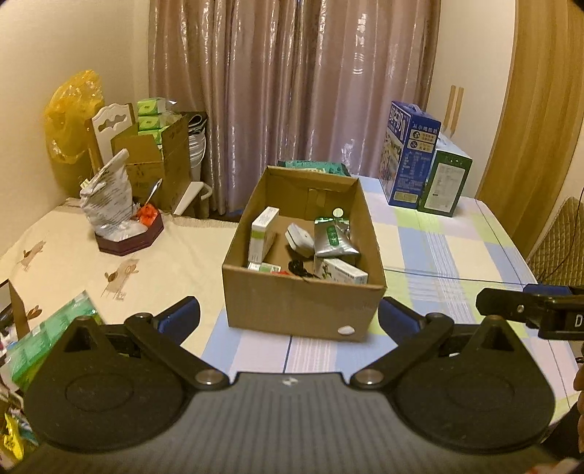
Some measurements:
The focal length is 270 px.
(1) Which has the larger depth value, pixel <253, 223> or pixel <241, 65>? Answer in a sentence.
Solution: Pixel <241, 65> sits farther back.
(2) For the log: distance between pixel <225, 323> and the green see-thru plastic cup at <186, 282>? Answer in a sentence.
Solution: I can't spot any green see-thru plastic cup.
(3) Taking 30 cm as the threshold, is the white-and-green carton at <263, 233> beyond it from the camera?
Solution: Yes
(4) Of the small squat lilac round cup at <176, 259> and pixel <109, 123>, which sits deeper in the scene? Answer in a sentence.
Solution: I don't see any small squat lilac round cup in this image.
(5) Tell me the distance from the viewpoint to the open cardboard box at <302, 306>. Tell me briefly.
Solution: 35.1 cm or so.
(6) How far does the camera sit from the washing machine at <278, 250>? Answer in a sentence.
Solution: I can't answer that: there isn't a washing machine in the photo.
